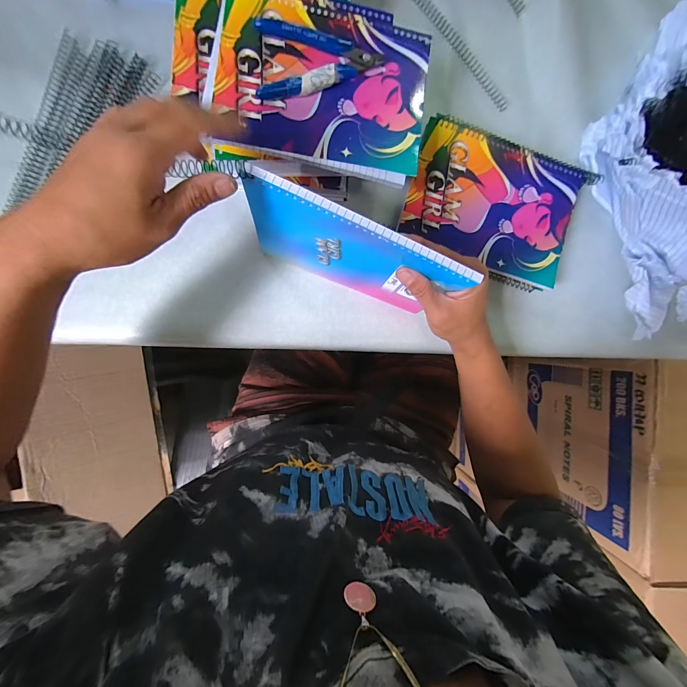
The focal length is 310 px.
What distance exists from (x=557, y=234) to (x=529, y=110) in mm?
180

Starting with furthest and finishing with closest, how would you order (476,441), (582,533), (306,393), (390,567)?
(306,393)
(476,441)
(582,533)
(390,567)

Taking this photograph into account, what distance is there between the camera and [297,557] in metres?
0.181

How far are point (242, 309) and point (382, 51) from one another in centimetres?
29.7

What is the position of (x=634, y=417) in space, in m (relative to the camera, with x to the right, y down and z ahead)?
(0.454, 0.116, 0.477)

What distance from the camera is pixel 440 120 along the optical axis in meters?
0.348

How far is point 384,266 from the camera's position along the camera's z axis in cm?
28.9

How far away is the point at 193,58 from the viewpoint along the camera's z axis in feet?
0.933

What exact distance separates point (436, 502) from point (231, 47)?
44.8 centimetres

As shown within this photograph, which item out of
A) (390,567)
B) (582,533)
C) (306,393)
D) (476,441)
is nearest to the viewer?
(390,567)

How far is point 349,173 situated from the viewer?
292 mm

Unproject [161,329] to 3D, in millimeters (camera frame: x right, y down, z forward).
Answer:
(-207, -16, 348)

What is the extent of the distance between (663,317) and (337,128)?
43.6 cm

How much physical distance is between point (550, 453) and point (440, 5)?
2.500 feet

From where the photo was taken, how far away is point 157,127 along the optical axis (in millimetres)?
172

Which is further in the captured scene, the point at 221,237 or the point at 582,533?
the point at 221,237

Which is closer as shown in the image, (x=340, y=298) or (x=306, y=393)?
(x=340, y=298)

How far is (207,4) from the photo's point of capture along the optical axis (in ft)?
0.935

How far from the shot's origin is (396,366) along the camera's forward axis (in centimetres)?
54.0

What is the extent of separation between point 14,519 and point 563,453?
0.768m

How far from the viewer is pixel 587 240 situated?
40.5cm

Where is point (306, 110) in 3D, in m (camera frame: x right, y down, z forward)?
(-0.035, -0.220, 0.288)

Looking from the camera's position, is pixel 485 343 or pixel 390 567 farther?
pixel 485 343
